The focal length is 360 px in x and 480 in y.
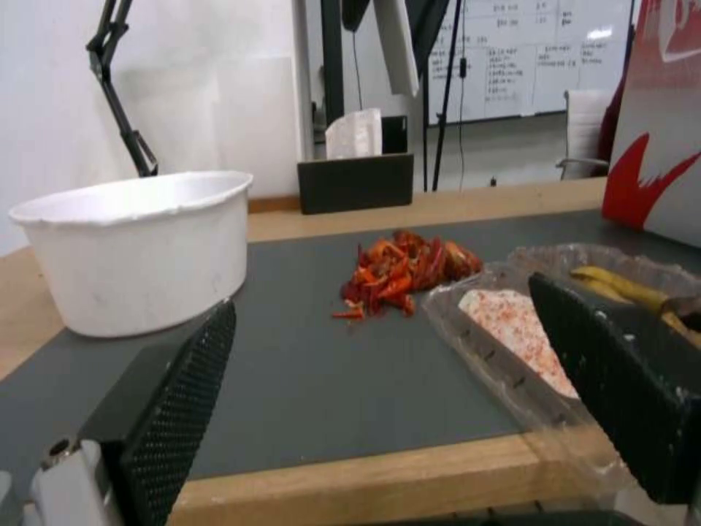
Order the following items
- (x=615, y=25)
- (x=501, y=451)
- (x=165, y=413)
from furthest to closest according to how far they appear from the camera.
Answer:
1. (x=615, y=25)
2. (x=501, y=451)
3. (x=165, y=413)

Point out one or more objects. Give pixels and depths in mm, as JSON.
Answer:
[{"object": "red scraps", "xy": [405, 269], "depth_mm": 361}, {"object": "container", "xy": [525, 329], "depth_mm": 234}]

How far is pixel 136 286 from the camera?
0.302 m

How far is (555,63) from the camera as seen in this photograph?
243.8 cm

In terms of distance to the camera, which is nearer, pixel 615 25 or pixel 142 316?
pixel 142 316

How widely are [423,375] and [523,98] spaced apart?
2723 millimetres

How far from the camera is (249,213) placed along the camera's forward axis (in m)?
0.737

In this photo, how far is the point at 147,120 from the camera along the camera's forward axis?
0.729 metres

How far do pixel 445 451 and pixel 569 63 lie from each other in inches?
115.60

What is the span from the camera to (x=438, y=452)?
180mm

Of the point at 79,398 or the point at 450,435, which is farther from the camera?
the point at 79,398

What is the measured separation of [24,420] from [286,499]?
19.5 centimetres

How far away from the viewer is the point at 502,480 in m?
0.168

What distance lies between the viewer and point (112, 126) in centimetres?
71.9

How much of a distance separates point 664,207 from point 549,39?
8.097 ft

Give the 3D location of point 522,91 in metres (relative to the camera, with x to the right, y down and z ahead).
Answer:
(1.221, -0.928, 2.483)

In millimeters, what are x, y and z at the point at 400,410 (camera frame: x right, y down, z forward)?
(30, 63, 209)

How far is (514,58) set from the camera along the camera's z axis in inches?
95.39
